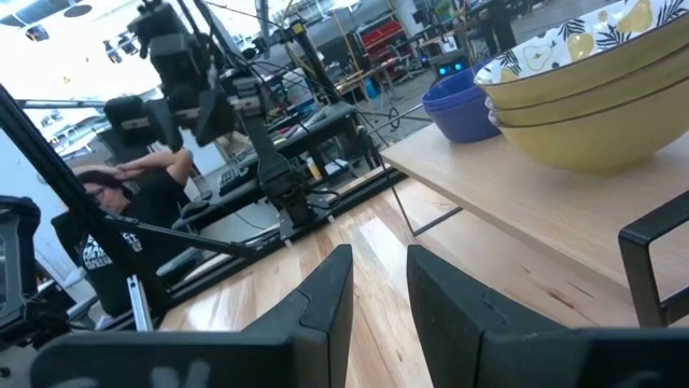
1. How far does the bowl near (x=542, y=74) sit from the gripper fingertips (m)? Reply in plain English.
About 0.136 m straight-line.
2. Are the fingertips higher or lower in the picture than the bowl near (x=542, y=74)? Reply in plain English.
The fingertips are lower in the picture.
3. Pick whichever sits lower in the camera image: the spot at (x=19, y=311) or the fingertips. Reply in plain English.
The spot at (x=19, y=311) is lower in the camera image.
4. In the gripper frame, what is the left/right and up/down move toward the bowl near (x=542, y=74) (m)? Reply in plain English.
The gripper should go 0.089 m to the right and 0.051 m up.
